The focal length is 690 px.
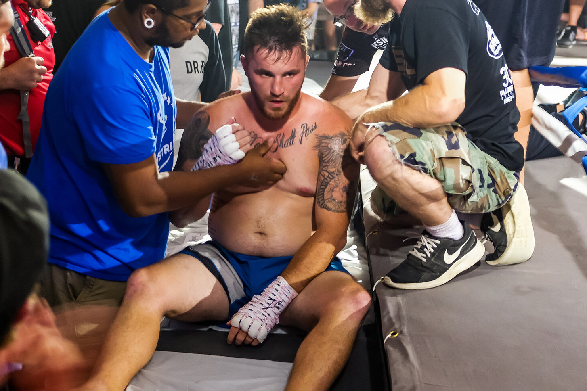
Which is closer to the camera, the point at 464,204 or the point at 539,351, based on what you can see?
the point at 539,351

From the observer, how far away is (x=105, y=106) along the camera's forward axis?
2.01 meters

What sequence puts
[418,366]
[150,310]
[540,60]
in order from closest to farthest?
[418,366] → [150,310] → [540,60]

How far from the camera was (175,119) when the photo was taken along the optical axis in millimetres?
2570

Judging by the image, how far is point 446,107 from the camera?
2074 millimetres

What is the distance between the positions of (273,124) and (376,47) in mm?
1054

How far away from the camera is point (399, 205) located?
255 cm

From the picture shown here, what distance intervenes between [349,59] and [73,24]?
4.40 ft

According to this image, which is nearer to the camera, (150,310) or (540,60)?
(150,310)

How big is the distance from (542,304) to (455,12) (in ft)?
3.06

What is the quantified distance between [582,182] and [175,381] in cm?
211

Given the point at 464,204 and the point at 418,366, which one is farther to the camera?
the point at 464,204

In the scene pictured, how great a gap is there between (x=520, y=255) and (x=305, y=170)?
797mm

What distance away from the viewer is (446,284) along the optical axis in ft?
7.44

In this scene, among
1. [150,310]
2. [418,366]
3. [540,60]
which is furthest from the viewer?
[540,60]

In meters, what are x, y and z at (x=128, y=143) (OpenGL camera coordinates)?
(-0.49, 0.15, -2.04)

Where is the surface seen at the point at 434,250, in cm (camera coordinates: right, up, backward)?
(46, -18, -225)

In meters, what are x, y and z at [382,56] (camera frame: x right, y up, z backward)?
(0.36, 0.56, -2.79)

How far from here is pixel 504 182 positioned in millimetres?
2344

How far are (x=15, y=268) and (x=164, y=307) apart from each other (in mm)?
1610

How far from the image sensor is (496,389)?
171 centimetres

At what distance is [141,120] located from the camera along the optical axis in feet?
6.73

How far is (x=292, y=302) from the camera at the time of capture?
88.4 inches
